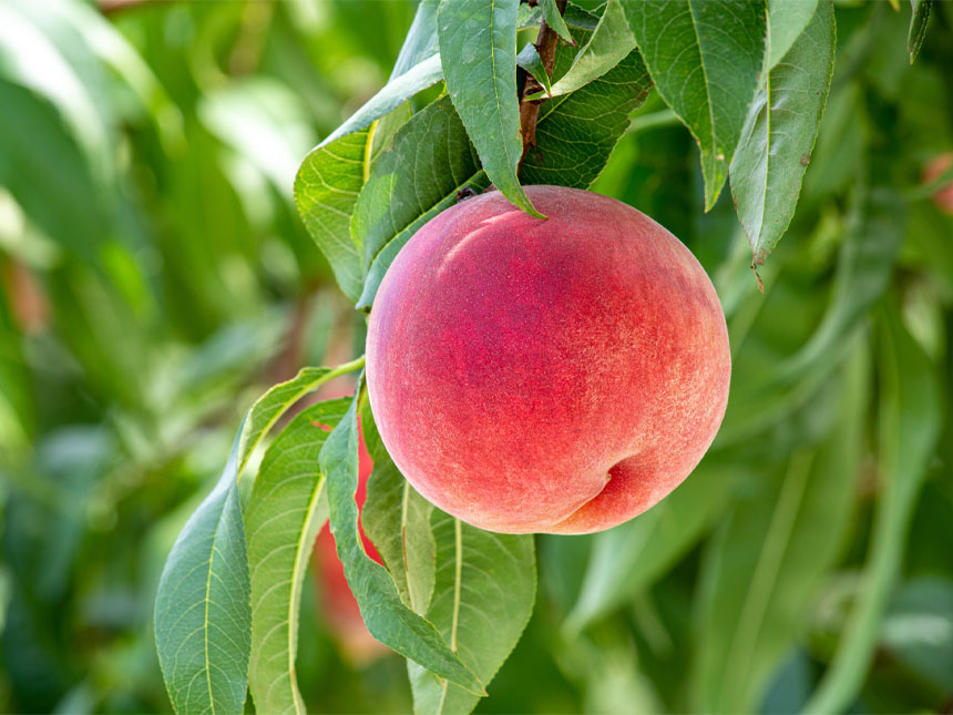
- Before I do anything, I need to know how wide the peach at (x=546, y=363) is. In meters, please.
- 0.075 m
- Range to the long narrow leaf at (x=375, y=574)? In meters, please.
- 0.352 m
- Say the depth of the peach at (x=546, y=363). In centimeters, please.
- 34.4 cm
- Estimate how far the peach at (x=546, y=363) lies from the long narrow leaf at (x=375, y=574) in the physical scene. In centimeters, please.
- 5.7 cm
